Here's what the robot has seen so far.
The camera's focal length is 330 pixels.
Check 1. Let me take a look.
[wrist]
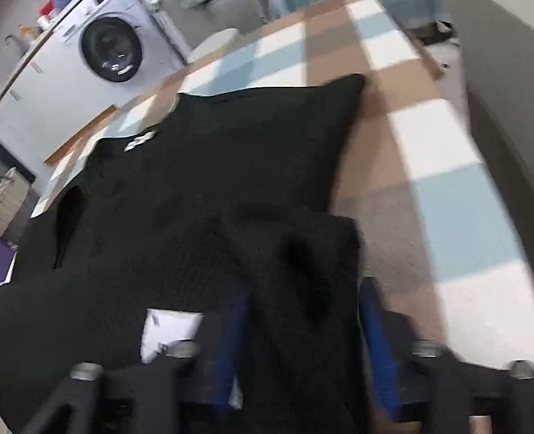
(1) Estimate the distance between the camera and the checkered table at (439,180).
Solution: 16.2 cm
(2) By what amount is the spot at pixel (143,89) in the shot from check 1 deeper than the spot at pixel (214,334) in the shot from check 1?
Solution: 206.1 cm
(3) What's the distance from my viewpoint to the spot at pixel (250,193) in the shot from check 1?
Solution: 22.1 cm
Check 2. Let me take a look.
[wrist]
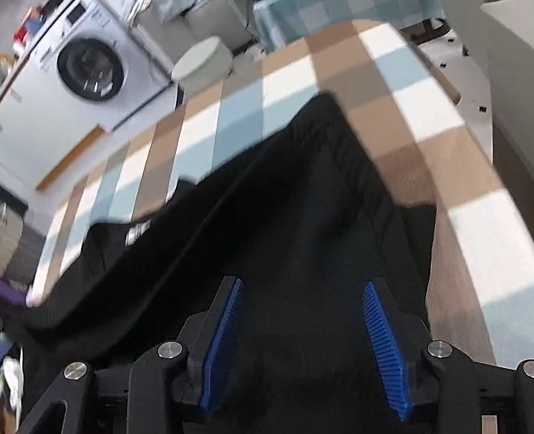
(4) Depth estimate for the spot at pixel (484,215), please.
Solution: 16.7 cm
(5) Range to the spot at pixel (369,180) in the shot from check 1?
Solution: 18.7 cm
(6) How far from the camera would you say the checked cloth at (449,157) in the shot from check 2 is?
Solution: 19.8 cm
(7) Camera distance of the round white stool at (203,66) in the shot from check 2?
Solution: 140.7 cm
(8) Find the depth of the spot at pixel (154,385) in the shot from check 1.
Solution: 6.8 cm
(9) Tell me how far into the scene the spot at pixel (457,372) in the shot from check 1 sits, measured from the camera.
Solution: 6.5 cm
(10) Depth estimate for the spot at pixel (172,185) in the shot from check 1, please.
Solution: 28.3 cm
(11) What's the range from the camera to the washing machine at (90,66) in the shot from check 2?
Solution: 180.5 cm
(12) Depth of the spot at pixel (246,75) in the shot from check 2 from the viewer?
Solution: 41.7 cm
